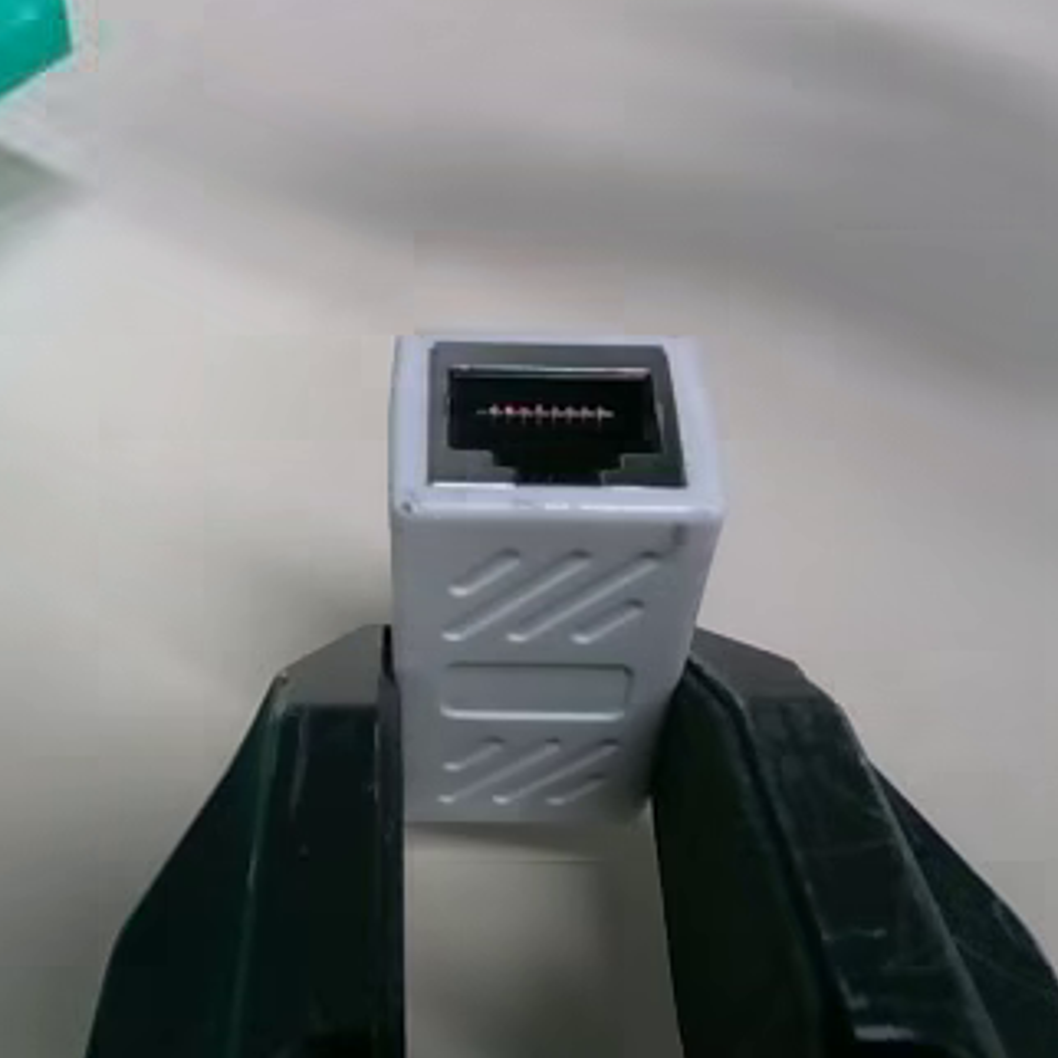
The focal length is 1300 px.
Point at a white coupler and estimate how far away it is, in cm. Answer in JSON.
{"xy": [547, 566], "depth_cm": 8.2}
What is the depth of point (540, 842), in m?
0.104
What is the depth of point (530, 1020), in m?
0.093
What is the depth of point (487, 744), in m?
0.093
